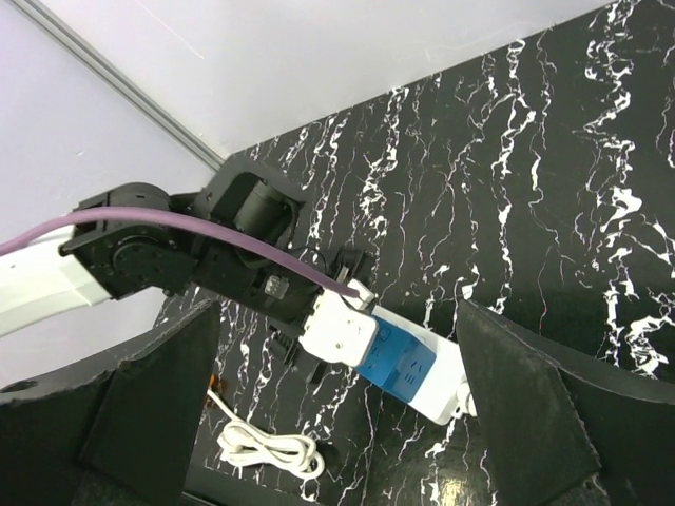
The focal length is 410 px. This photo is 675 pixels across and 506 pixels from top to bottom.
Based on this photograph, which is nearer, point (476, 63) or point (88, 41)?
point (476, 63)

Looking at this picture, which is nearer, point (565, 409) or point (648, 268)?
point (565, 409)

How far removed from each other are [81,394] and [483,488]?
39.6 centimetres

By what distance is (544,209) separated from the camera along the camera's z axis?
18.96 inches

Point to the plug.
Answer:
(398, 364)

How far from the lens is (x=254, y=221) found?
1.065ft

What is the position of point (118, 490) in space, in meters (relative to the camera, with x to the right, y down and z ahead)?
(-0.046, 0.048, 0.083)

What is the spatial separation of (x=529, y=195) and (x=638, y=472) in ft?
1.613

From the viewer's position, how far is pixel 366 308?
332 millimetres

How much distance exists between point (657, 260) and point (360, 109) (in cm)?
60.0

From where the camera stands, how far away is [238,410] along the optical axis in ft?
1.976

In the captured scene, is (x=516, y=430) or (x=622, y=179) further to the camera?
(x=622, y=179)

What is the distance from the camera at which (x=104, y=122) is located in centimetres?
89.6

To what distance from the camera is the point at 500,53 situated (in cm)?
67.1

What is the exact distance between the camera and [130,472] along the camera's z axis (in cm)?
8.8

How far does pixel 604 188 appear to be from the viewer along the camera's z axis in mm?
451

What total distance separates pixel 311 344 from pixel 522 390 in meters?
0.261

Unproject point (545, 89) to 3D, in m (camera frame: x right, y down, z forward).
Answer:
(0.287, -0.237, 0.574)
